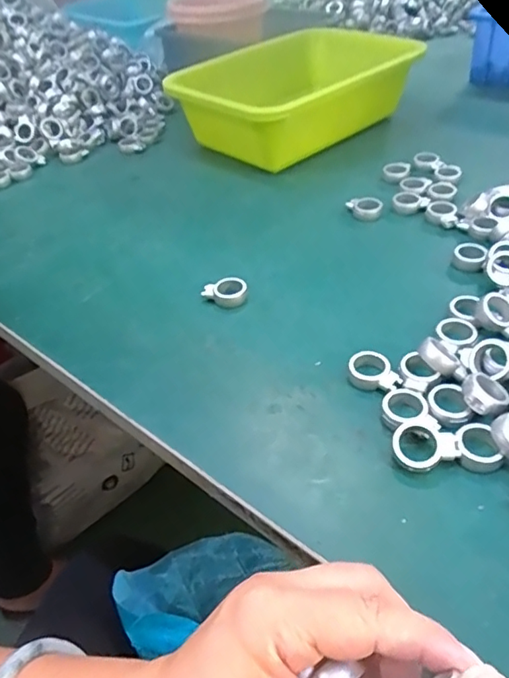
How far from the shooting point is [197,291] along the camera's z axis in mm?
415

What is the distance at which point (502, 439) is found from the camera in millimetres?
269

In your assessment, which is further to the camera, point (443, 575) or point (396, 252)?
point (396, 252)

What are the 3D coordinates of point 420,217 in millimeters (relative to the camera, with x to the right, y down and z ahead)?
(149, -109, 470)

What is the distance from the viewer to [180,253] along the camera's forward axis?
1.489 ft

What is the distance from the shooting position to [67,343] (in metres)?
0.382

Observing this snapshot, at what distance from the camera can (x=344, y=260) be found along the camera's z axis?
1.425 feet

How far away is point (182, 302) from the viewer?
1.327ft

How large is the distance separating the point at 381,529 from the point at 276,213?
1.062ft

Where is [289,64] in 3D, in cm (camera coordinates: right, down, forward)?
(4.6, -35.4, 67.6)

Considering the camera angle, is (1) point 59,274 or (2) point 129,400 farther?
(1) point 59,274

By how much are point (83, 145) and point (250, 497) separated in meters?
0.527

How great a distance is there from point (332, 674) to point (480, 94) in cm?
72.3

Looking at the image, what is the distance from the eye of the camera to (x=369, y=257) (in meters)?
0.435

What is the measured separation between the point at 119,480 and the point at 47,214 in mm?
592

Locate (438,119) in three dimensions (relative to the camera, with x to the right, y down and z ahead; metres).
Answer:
(0.222, -0.265, 0.633)

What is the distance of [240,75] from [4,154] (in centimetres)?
29.9

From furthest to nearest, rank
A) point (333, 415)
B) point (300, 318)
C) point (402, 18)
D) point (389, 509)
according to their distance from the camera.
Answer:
point (402, 18) → point (300, 318) → point (333, 415) → point (389, 509)

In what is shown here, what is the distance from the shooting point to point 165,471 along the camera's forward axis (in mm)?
1110

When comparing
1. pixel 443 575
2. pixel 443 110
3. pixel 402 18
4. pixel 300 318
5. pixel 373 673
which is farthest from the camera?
pixel 402 18

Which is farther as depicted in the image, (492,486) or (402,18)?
(402,18)

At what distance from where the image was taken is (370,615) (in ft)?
0.582

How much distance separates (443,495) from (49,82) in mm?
680
